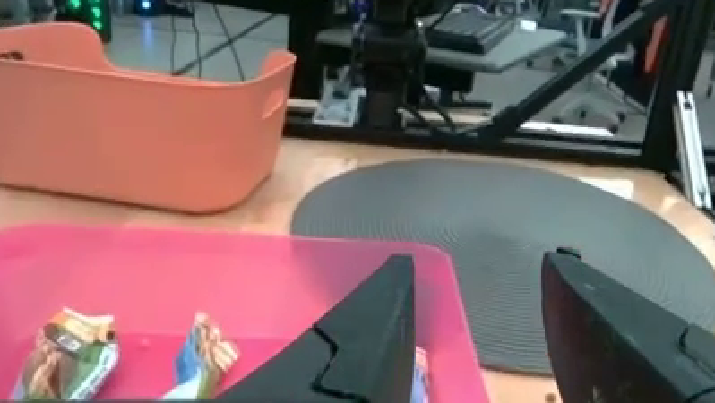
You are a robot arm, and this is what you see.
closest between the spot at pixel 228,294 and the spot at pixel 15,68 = spot at pixel 228,294
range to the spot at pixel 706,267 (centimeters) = 49
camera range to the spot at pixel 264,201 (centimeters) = 56
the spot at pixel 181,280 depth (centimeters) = 36
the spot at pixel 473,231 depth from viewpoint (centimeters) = 52
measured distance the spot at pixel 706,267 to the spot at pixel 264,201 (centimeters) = 41
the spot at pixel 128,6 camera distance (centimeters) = 527
